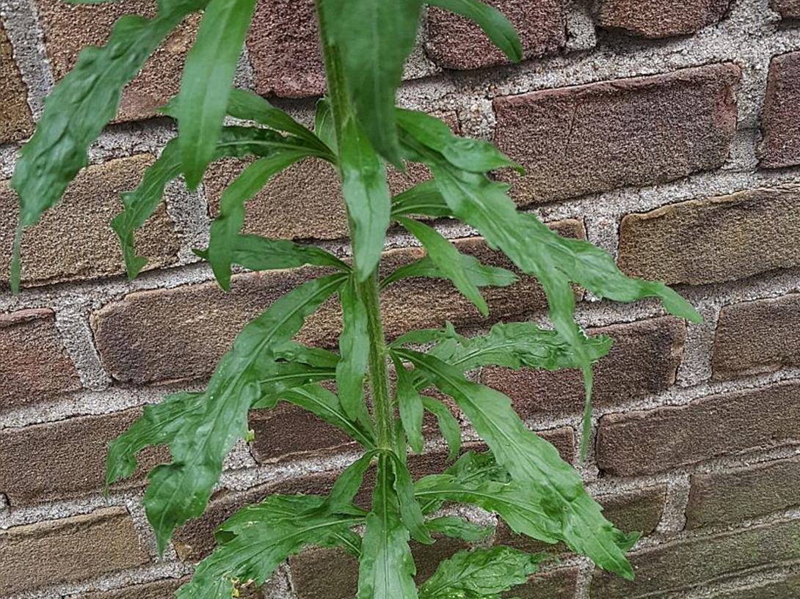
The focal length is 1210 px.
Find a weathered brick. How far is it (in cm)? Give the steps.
Position in the image: (220, 315)
Endpoints: (97, 340), (583, 234)
Apparent span = √((583 − 97)² + (340 − 234)²) = 497 px
Physical span ≈ 22.1 cm
Distance from the camera = focal length × physical span ÷ apparent span = 1210 × 22.1 ÷ 497 = 53.8 cm
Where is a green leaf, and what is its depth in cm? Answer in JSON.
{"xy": [99, 94], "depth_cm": 35.3}
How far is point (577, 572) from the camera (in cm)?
68.1
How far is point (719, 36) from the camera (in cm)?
49.5
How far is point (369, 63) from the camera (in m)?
0.288
